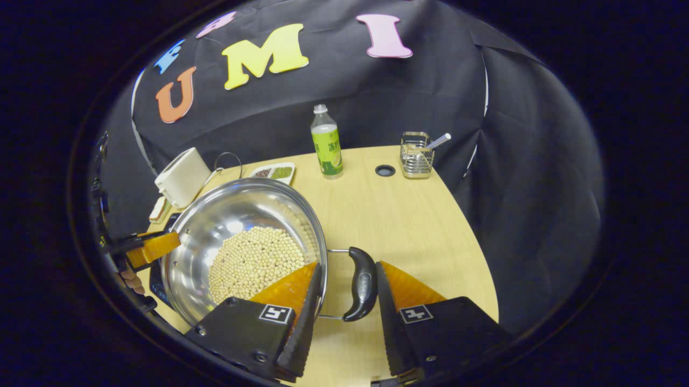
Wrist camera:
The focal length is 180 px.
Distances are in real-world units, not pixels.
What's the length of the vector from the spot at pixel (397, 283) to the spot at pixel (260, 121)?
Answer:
The direct distance between the spot at pixel (397, 283) and the spot at pixel (260, 121) works out to 28.5 inches.
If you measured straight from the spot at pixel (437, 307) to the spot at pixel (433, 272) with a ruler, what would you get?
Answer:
The 3D distance between the spot at pixel (437, 307) and the spot at pixel (433, 272) comes to 8.6 inches.
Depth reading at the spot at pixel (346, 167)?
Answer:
The range from the camera to the spot at pixel (346, 167) is 19.2 inches.
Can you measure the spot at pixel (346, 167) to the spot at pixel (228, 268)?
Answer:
The spot at pixel (346, 167) and the spot at pixel (228, 268) are 16.1 inches apart.
